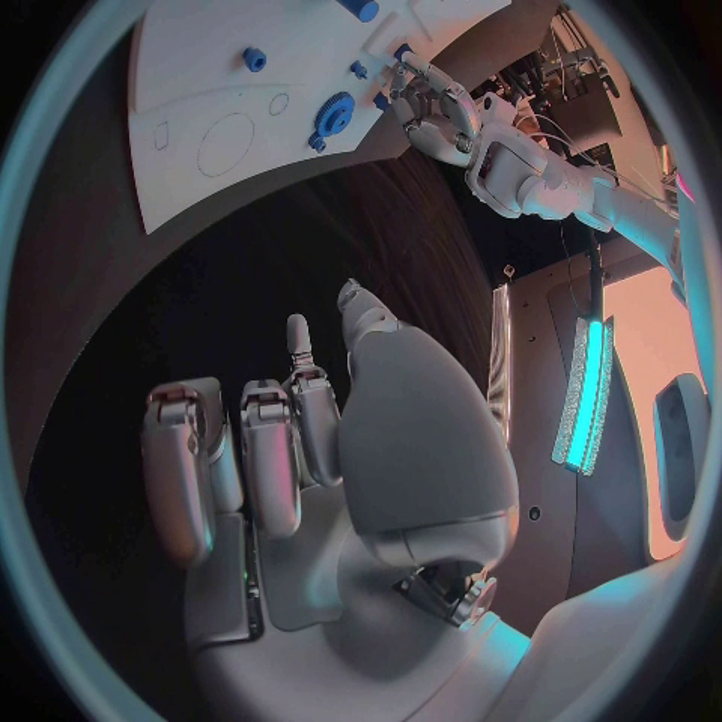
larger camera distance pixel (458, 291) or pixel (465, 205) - pixel (465, 205)
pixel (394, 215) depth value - 1.1 metres
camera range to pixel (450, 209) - 2.0 metres
